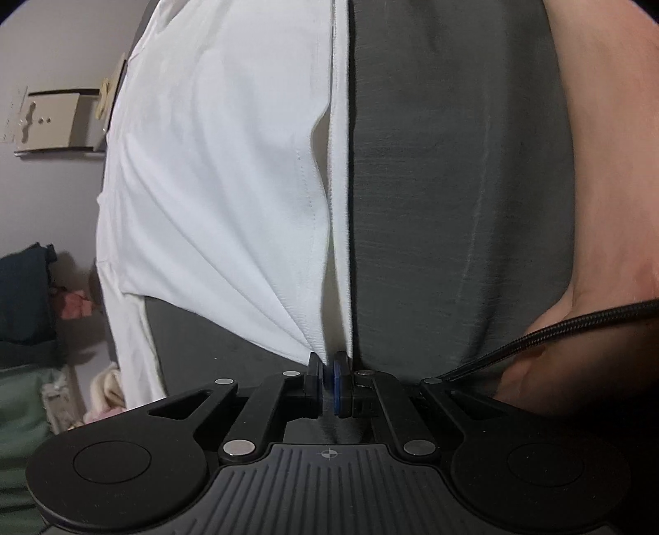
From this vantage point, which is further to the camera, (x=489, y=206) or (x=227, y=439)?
(x=489, y=206)

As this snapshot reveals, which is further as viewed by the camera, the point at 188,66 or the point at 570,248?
the point at 188,66

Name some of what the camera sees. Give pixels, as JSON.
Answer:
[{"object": "braided cable", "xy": [555, 333]}, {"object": "forearm", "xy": [609, 165]}]

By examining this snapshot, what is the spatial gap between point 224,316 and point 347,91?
147mm

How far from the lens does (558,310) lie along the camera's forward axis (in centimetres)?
7.9

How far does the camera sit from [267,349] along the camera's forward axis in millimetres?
167

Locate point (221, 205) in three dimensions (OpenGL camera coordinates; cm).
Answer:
(-7.0, 5.3, -18.5)

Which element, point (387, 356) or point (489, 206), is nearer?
point (489, 206)

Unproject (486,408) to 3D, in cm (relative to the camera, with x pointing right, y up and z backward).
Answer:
(4.3, -3.4, -7.4)

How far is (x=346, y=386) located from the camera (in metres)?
0.106

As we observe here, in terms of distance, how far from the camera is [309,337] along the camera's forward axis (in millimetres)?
137

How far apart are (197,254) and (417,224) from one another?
0.156m

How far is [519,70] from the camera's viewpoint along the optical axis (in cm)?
7.3

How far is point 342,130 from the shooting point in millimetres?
125

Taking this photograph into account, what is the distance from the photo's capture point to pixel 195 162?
206 mm

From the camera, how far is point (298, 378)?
10.2 cm

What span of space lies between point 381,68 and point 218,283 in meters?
0.155

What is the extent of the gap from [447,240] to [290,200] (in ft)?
0.266
